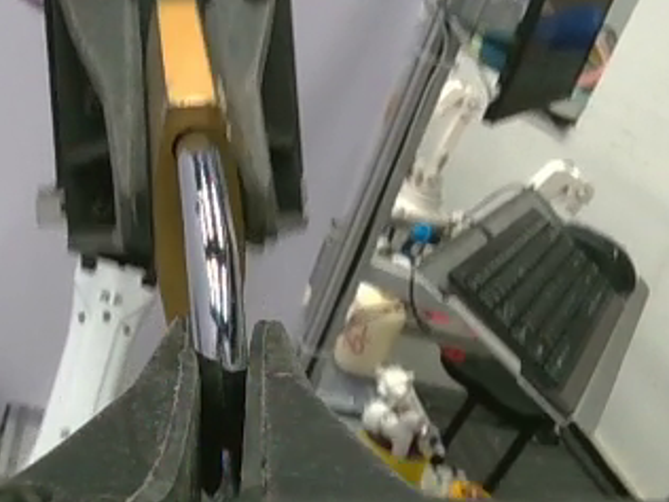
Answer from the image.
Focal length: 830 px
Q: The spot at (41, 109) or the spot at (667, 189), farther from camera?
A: the spot at (667, 189)
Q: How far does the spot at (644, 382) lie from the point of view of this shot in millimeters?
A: 2868 millimetres
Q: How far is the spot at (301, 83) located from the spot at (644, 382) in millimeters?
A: 2408 millimetres
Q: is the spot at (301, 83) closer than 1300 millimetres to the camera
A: yes
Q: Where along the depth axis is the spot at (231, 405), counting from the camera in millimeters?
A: 101 millimetres
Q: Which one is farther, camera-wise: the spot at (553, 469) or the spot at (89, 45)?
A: the spot at (553, 469)
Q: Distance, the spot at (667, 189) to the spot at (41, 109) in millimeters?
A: 2619 millimetres
